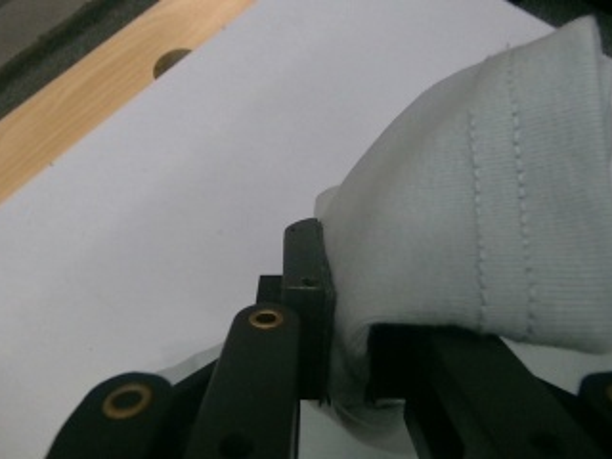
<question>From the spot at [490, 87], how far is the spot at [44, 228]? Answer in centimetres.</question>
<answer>34.3 centimetres</answer>
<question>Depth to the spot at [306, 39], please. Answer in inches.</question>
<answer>14.8 inches</answer>
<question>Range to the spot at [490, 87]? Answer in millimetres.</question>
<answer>75 millimetres</answer>
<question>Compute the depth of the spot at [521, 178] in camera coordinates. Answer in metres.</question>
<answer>0.072 metres</answer>
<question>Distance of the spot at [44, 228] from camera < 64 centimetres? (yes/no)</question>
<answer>yes</answer>
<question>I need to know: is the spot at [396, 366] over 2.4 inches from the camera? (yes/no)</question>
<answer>yes</answer>
